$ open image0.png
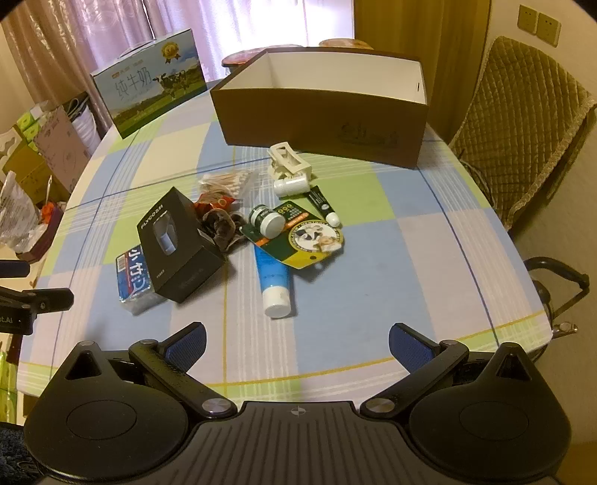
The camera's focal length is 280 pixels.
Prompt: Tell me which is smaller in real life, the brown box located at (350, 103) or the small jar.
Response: small jar

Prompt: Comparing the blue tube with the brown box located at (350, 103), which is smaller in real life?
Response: blue tube

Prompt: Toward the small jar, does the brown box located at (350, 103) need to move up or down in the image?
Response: down

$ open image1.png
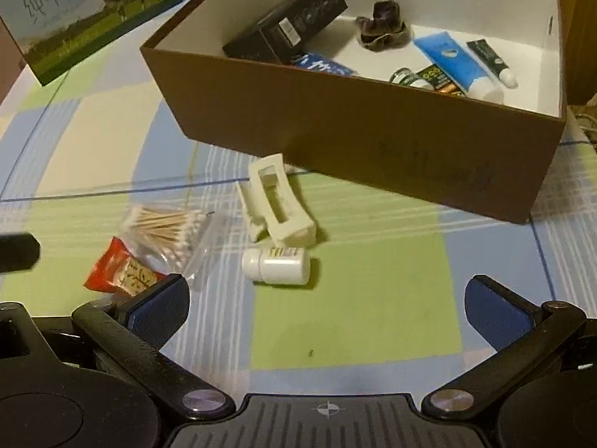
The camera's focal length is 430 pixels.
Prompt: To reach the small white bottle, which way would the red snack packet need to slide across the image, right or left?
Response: right

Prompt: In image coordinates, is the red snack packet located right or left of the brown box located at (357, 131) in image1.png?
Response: left

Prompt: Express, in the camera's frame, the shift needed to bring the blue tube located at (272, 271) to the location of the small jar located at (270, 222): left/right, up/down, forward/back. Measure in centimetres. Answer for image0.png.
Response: 0.4 to the left, 5.5 up, 1.9 forward

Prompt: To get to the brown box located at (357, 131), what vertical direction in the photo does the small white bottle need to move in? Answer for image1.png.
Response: up

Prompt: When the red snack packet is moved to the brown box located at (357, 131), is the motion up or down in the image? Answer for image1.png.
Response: up

